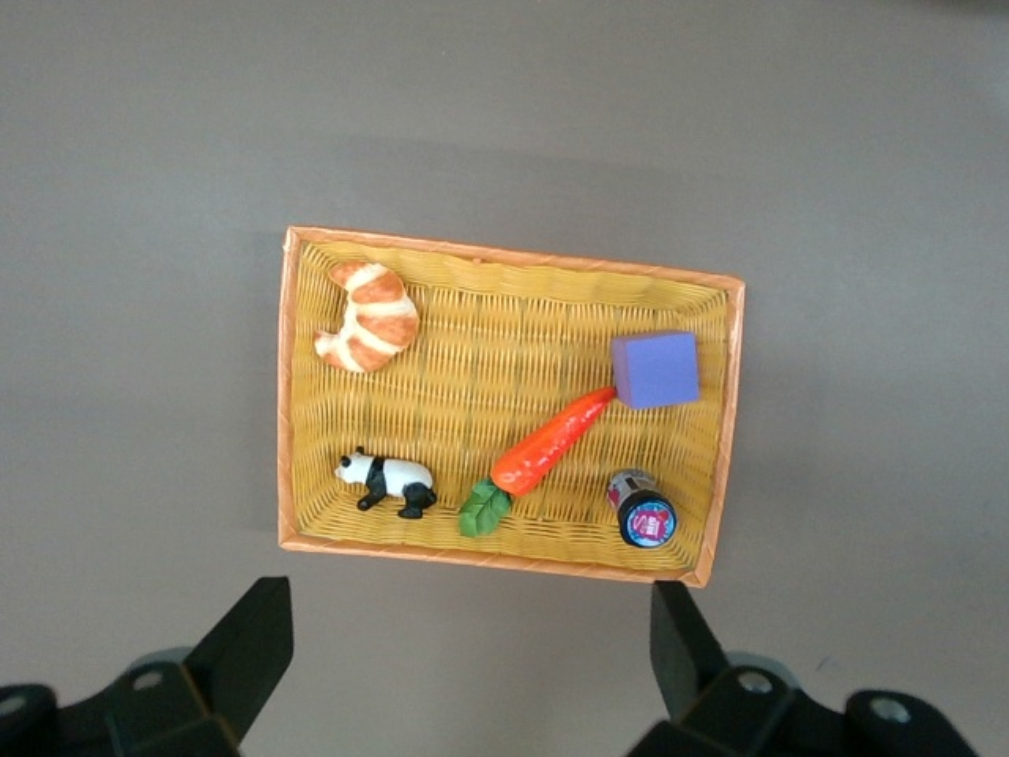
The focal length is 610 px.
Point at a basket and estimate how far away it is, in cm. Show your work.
Position in the image: (521, 327)
Opposite edges: (280, 386), (732, 427)
Size in the image = sqrt((732 - 280)^2 + (427 - 386)^2) = 454 px
Actual size: about 39.5 cm
Depth = focal length * actual size / size in the image = 610 * 39.5 / 454 = 53.1 cm
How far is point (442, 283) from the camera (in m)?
0.57
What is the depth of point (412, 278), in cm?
56.2
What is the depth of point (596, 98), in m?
0.56
